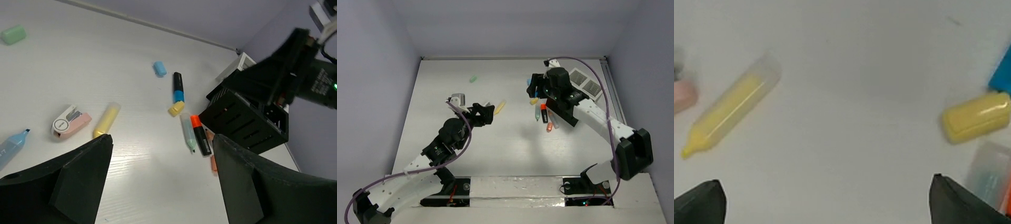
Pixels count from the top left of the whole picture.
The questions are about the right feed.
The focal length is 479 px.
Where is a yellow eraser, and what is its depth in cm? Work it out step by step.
Position in the image: (977, 116)
Edge pixels: (971, 100), (984, 133)
Size in the image = sqrt((984 - 971)^2 + (133 - 100)^2) = 35 px
Real size ≈ 2.4 cm
Depth = focal length * real size / size in the image = 479 * 2.4 / 35 = 32.8 cm
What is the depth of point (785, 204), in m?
0.353
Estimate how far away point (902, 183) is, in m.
0.330
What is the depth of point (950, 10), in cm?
33.4
